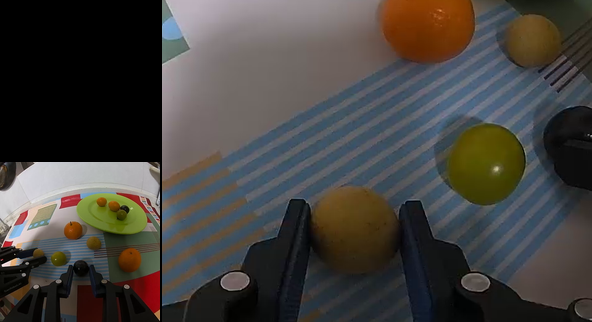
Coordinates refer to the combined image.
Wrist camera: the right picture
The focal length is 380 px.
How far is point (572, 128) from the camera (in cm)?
13.1
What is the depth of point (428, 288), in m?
0.078
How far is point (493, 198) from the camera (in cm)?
12.2
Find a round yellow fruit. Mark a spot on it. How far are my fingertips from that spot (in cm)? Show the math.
Where the fingertips would meet: pixel (353, 213), depth: about 13.1 cm
Round yellow fruit: pixel (353, 229), depth: about 10.2 cm
Ahead = object depth - fingertip depth = 10.2 - 13.1 = -2.9 cm
Right of the fingertips: about 0.0 cm
Down from the fingertips: about -0.3 cm
Total distance = sqrt(ahead^2 + right^2 + down^2) = sqrt((-2.9)^2 + 0.0^2 + (-0.3)^2) = 2.9 cm
